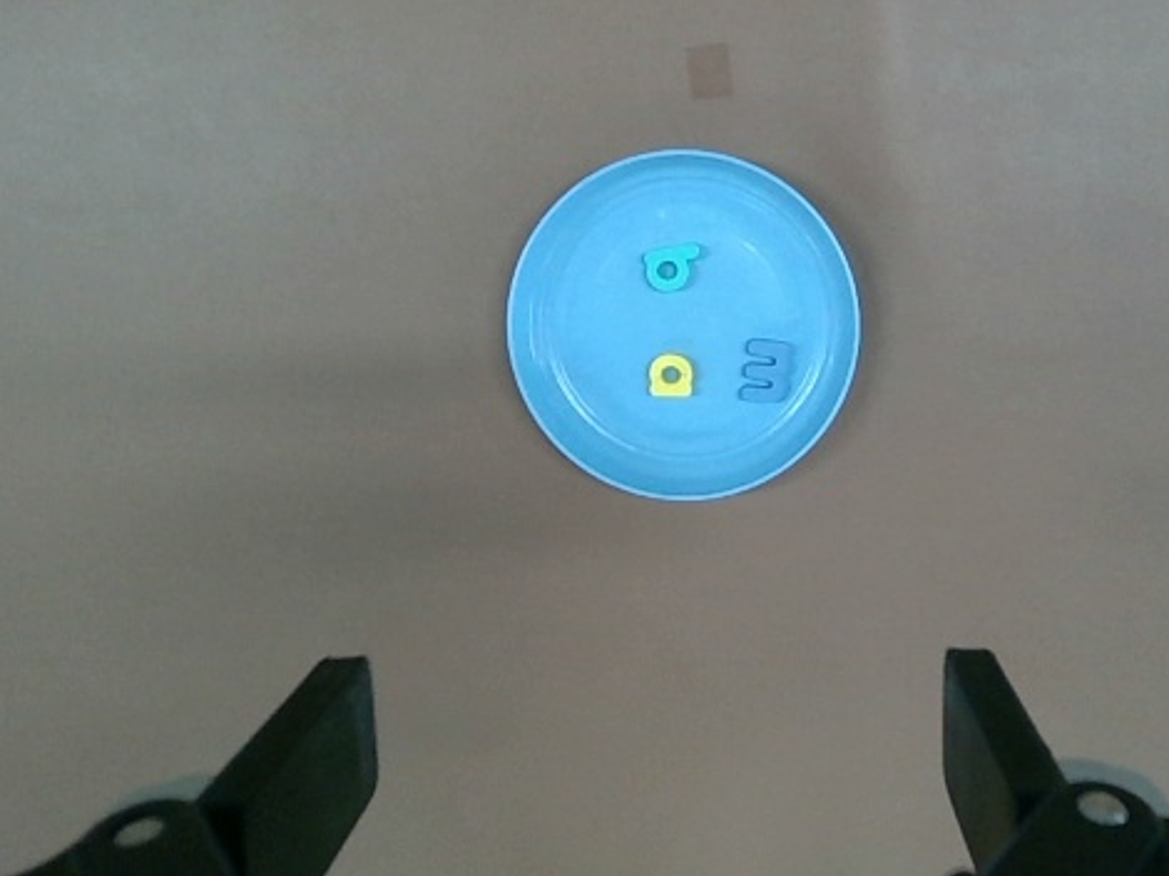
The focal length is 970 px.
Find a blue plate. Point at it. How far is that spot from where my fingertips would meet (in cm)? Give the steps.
Where the fingertips would meet: pixel (663, 671), depth ~ 16.4 cm
Blue plate: pixel (685, 307), depth ~ 55.9 cm
Forward = object depth - fingertip depth = 55.9 - 16.4 = 39.5 cm
Right of the fingertips ~ -1.2 cm
Down from the fingertips ~ -6.2 cm
Distance = sqrt(forward**2 + right**2 + down**2) = sqrt(39.5**2 + (-1.2)**2 + (-6.2)**2) = 40.0 cm
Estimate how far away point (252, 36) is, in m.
0.549
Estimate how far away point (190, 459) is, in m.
0.578
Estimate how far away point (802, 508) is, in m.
0.574
